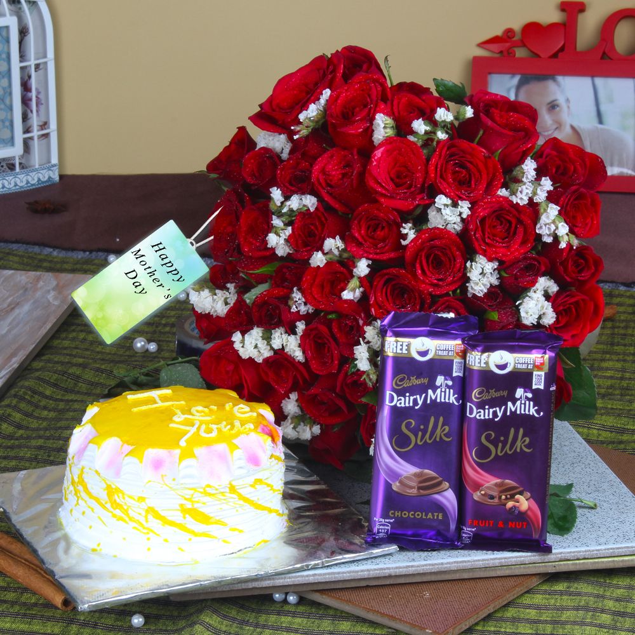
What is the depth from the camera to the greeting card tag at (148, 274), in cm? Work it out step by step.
Edge pixels: (89, 324), (200, 243)
True size across the view ≈ 10.1 cm
Size in the image = √((200 − 89)² + (324 − 243)²) = 137 px
Focal length ≈ 1640 px
Depth = focal length × true size / size in the image = 1640 × 10.1 / 137 = 120.9 cm
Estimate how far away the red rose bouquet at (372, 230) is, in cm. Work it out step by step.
Edge pixels: (343, 47), (343, 463)
True size across the view ≈ 29.8 cm
Size in the image = 463 − 47 = 416 px
Depth = focal length × true size / size in the image = 1640 × 29.8 / 416 = 117.5 cm
